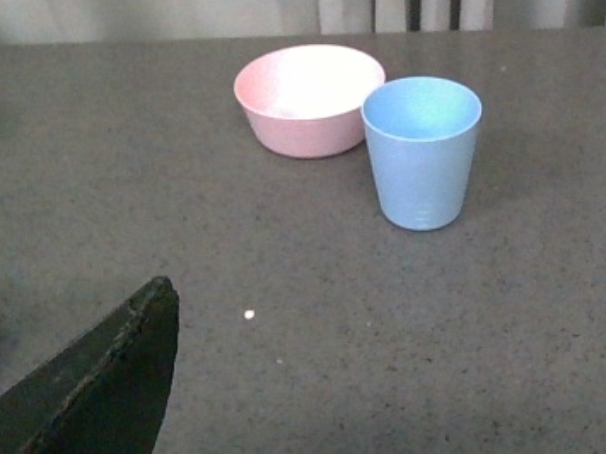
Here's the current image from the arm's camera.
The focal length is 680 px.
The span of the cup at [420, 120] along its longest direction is 4 inches.
